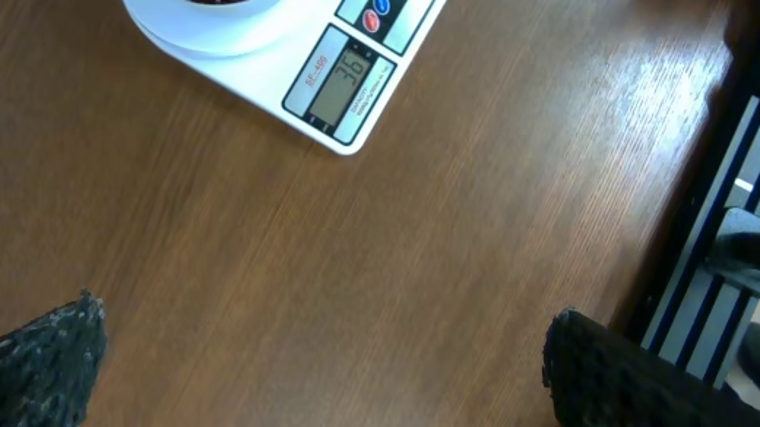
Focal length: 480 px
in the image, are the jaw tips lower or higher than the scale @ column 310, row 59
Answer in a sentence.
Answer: The jaw tips are lower in the image.
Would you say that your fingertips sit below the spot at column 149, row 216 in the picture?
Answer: Yes.
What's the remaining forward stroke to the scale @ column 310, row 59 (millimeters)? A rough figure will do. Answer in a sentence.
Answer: To be level with the scale @ column 310, row 59, the gripper must still advance 254 millimetres.
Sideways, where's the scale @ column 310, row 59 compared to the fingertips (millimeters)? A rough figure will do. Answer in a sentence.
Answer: To line the gripper up with the scale @ column 310, row 59, it needs to move 15 millimetres to the left.
